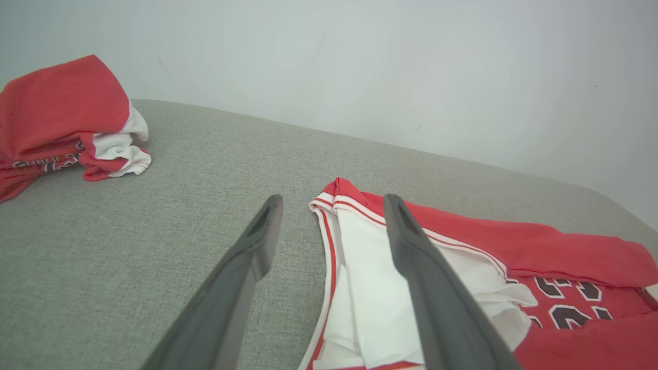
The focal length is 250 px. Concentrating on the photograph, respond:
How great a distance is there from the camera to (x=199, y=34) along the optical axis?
477mm

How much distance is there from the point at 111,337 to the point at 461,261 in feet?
0.83

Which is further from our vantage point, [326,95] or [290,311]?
[326,95]

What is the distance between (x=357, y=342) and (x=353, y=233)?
8.2 centimetres

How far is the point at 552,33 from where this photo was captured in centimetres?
49.7

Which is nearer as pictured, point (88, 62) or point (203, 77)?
point (88, 62)

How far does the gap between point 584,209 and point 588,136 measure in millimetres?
383

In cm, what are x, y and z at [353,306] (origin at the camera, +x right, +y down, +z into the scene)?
(1.7, 7.5, 16.7)

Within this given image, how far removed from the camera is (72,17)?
444mm

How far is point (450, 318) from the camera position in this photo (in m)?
0.06

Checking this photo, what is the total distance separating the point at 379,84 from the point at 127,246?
20.89 inches

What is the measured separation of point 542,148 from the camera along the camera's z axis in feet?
2.11

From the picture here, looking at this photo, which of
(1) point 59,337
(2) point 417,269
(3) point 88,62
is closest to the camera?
(2) point 417,269

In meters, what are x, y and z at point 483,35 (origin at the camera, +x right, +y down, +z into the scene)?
(0.322, -0.333, 0.498)

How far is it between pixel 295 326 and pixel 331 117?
49.7 centimetres

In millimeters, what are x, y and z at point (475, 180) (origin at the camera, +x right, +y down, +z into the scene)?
(235, -24, 391)

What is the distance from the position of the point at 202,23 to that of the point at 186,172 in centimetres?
39.1

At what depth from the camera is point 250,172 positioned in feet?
0.89

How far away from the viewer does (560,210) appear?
1.232 ft

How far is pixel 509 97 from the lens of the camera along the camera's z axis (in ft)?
1.87

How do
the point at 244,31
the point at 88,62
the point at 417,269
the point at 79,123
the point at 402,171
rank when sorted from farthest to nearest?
the point at 244,31, the point at 402,171, the point at 88,62, the point at 79,123, the point at 417,269

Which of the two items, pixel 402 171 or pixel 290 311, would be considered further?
pixel 402 171

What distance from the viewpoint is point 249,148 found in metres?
0.31
